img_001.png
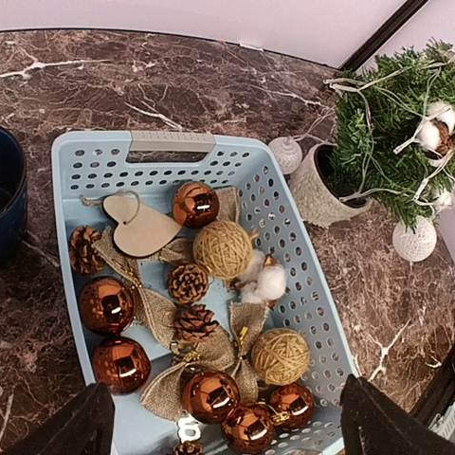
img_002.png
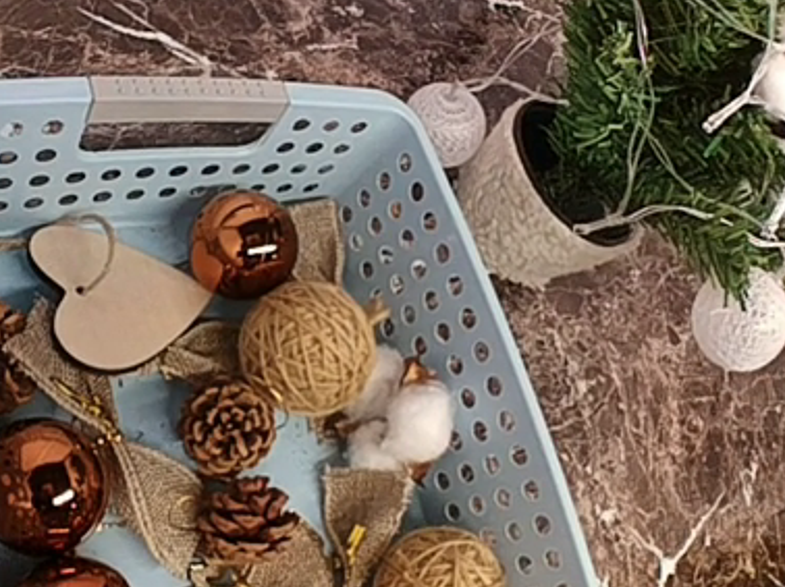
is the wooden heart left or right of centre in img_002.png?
Left

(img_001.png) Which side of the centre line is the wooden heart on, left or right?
Left

